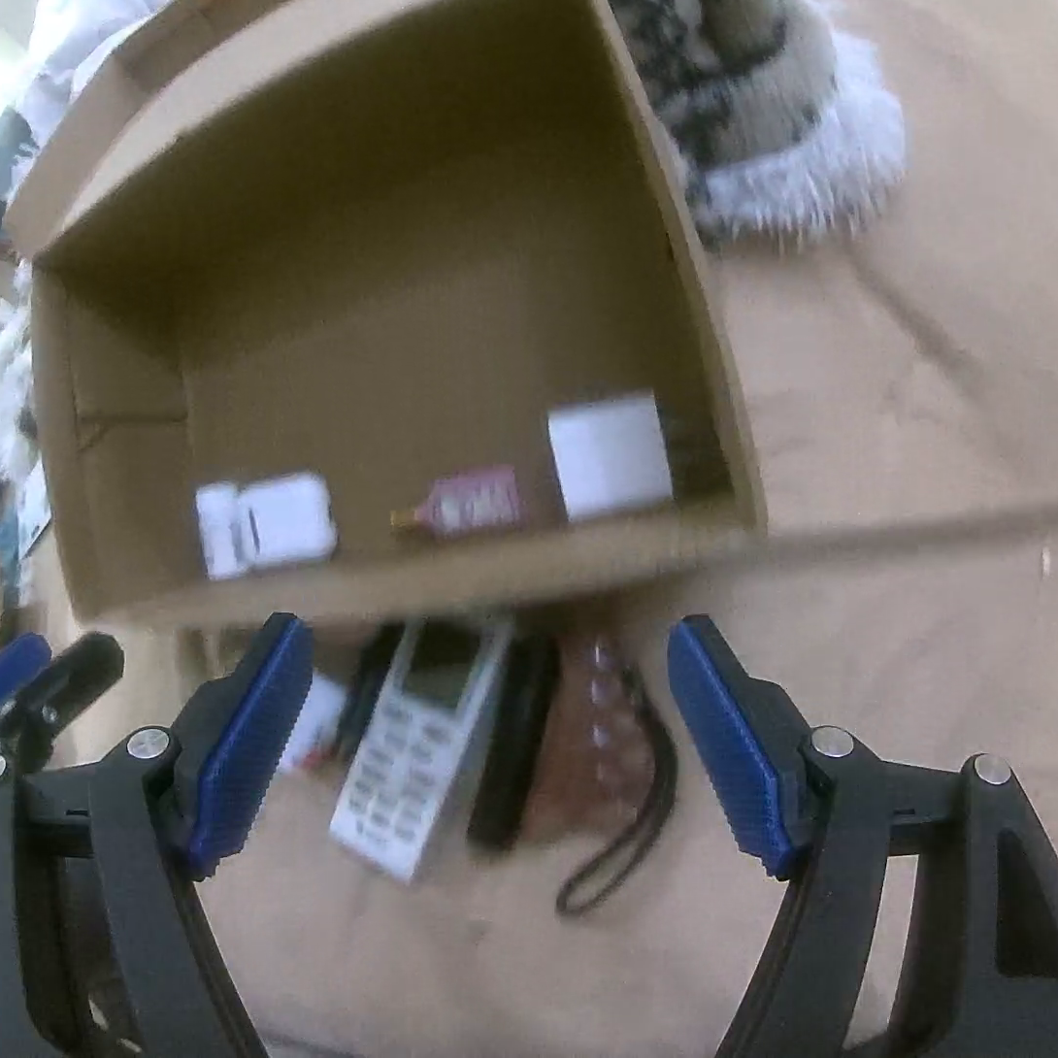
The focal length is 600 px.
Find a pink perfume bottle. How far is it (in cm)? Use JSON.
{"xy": [476, 499], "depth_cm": 25.1}
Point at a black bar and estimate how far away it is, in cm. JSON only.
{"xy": [512, 748], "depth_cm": 21.4}
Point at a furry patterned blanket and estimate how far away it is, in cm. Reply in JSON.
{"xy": [732, 78], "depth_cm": 22.6}
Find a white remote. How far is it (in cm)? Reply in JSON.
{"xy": [415, 752], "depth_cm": 22.0}
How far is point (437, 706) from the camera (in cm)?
22.5
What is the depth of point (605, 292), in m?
0.239
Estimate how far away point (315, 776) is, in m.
0.247
